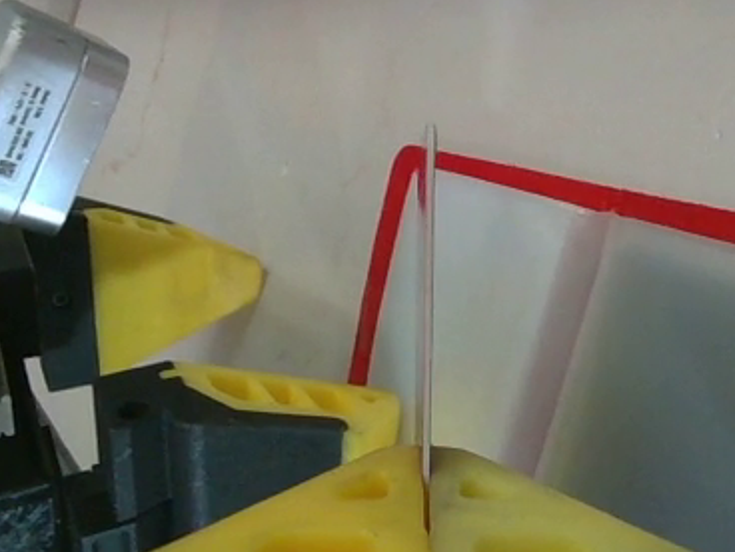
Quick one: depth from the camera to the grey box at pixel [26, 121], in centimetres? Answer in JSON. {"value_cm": 15.6}
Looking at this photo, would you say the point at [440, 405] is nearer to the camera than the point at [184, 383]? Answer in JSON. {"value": false}
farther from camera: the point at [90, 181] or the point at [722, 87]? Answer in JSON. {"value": "point at [90, 181]"}
